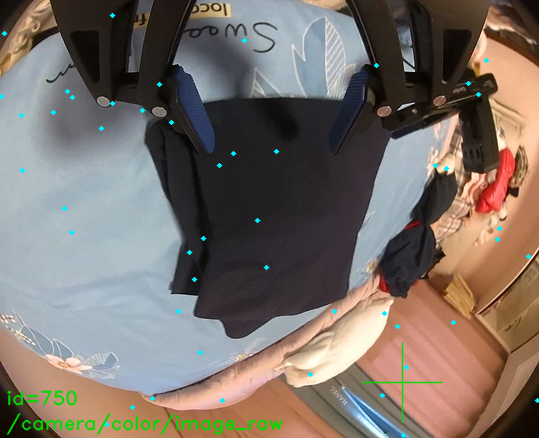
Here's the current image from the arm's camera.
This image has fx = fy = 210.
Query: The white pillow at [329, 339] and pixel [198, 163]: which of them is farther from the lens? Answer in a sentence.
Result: The more distant is the white pillow at [329, 339].
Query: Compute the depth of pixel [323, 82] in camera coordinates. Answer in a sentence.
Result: It's 16.8 centimetres away.
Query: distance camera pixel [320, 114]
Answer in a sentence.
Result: That's 16.4 centimetres.
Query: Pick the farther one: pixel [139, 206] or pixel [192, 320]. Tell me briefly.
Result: Probably pixel [192, 320].
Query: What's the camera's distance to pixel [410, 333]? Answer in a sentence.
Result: The depth is 106.7 centimetres.
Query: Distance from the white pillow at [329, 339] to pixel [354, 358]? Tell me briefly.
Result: About 17.4 centimetres, straight-line.
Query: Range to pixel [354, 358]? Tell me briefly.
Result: About 58.9 centimetres from the camera.
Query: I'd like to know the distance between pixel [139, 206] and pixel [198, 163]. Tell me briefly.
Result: roughly 5.7 centimetres
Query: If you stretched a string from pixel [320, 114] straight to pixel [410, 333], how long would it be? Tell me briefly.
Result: ~170.7 centimetres
